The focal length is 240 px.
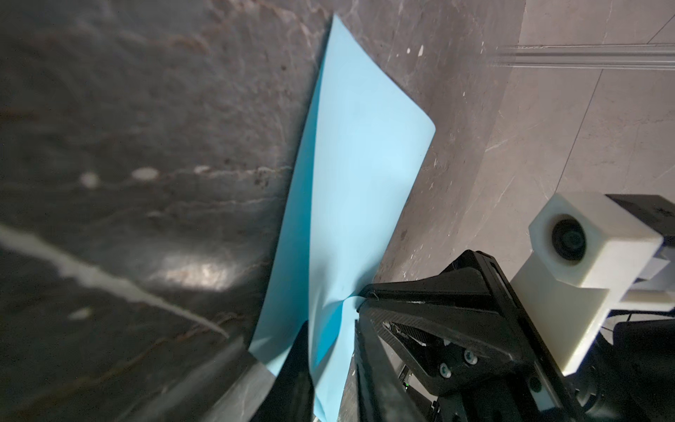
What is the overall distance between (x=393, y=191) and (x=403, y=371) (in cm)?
39.4

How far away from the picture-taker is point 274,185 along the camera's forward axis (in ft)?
0.22

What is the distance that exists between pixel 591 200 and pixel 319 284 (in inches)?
4.95

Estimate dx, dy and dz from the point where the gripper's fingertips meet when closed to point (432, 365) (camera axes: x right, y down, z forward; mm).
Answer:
(61, 47, 55)

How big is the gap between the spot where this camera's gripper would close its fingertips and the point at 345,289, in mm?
33

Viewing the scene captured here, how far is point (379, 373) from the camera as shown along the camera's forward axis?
0.221 ft

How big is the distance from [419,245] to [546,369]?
0.15 metres

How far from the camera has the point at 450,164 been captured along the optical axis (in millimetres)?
278

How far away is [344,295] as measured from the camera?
0.13 m

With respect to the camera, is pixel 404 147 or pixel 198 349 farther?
pixel 404 147

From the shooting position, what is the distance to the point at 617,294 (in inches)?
3.88

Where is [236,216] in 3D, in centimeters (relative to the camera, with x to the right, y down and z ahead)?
(-2.6, 0.4, 6.1)

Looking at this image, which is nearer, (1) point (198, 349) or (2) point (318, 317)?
(1) point (198, 349)

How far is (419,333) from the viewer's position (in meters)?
0.16

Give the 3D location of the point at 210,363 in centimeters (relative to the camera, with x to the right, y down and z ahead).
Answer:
(-3.6, 4.4, 6.8)

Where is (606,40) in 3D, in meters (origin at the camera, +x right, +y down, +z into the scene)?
(0.596, -0.327, 0.519)

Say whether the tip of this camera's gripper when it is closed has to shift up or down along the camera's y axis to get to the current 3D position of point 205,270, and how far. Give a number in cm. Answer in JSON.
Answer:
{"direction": "up", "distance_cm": 3.5}

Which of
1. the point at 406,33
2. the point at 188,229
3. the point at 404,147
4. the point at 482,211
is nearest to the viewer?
the point at 188,229

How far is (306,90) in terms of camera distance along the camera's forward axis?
2.66 inches

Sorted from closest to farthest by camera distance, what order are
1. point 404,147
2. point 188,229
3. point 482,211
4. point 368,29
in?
1. point 188,229
2. point 368,29
3. point 404,147
4. point 482,211

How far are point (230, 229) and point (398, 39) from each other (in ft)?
0.32

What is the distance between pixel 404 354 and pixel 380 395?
0.10 m

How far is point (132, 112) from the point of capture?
0.128 ft

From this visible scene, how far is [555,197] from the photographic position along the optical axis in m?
0.11

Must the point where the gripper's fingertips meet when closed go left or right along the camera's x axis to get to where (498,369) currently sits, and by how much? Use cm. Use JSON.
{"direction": "right", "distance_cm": 8.6}

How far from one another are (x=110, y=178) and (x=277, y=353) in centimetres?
8.3

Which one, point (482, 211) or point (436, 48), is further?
point (482, 211)
